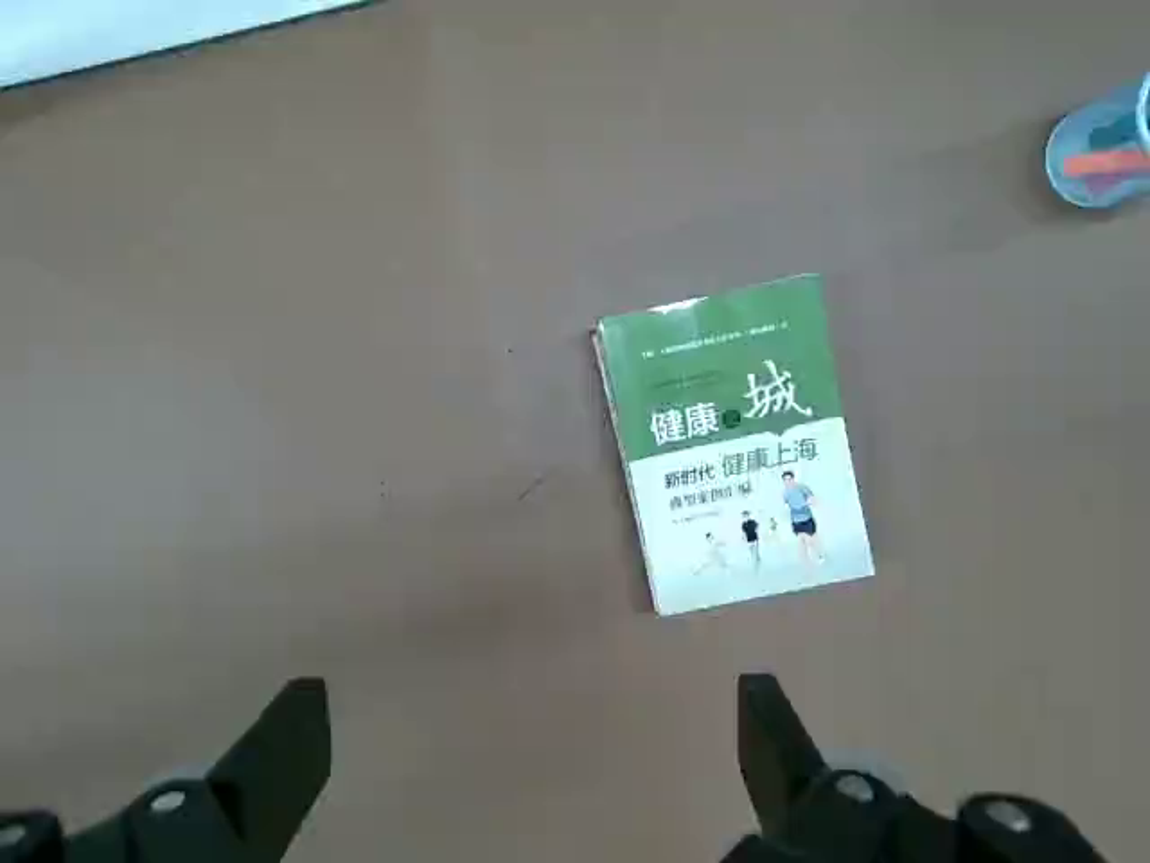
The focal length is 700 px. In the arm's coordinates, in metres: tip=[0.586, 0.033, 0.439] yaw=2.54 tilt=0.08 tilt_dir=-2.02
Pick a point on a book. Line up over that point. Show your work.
Book: pixel (721, 385)
Spot straight below the gripper: (575, 479)
Gap right in the image ~ 0.114 m
Gap up in the image ~ 0.077 m
Image right, in the arm's axes = (cos(yaw), sin(yaw)) = (cos(2.54), sin(2.54)) = (-0.824, 0.566)
Image up, in the arm's axes = (-sin(yaw), cos(yaw)) = (-0.566, -0.824)
Move = gap right * image right + gap up * image up = 0.114 * (-0.824, 0.566) + 0.077 * (-0.566, -0.824) = (-0.138, 0.001) m
New position = tip + move = (0.586, 0.033) + (-0.138, 0.001) = (0.448, 0.034) m
Distance to move = sqrt((-0.138)**2 + 0.001**2) = 0.138 m
Already lined up (within 0.02 m)? 0.138 >= 0.02, so no
